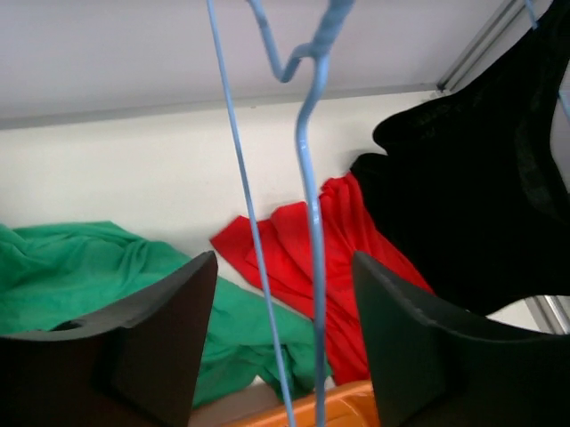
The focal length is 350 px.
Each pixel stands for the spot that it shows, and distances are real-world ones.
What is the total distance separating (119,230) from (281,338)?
0.266 meters

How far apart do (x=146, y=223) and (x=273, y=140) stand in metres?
0.252

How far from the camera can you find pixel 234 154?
582 millimetres

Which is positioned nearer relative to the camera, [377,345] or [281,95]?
[377,345]

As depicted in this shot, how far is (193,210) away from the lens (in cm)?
52.9

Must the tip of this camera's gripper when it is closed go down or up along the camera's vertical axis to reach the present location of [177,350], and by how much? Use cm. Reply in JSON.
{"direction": "down", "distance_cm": 2.0}

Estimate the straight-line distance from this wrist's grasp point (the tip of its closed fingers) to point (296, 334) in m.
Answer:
0.334

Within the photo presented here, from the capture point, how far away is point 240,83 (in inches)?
23.43

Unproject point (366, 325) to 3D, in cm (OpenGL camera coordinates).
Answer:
(2.8, -3.8, -12.6)

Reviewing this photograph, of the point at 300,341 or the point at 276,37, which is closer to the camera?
the point at 300,341

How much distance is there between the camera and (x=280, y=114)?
63.4cm

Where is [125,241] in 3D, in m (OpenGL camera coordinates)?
(-0.218, -0.030, -0.467)

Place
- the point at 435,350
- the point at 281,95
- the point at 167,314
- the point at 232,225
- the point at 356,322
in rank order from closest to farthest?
the point at 435,350 → the point at 167,314 → the point at 356,322 → the point at 232,225 → the point at 281,95

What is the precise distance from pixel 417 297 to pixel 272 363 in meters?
0.392

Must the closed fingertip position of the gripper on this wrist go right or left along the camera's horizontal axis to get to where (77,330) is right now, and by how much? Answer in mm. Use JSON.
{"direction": "left", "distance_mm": 39}

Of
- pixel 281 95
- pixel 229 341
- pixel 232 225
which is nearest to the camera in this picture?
pixel 229 341

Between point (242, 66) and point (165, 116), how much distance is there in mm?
154

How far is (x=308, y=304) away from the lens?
48.0cm

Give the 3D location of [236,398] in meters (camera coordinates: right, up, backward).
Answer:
(-0.064, -0.225, -0.436)

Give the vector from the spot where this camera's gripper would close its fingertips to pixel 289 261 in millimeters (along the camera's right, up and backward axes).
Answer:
(5, -43, -350)

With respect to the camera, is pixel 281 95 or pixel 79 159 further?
pixel 281 95

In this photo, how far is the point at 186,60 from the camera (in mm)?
520

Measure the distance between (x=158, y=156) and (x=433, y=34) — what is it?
1.729ft

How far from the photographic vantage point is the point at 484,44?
67.3 centimetres

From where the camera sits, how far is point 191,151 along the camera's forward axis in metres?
0.568

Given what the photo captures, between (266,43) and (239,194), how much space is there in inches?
9.04

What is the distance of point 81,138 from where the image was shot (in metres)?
0.539
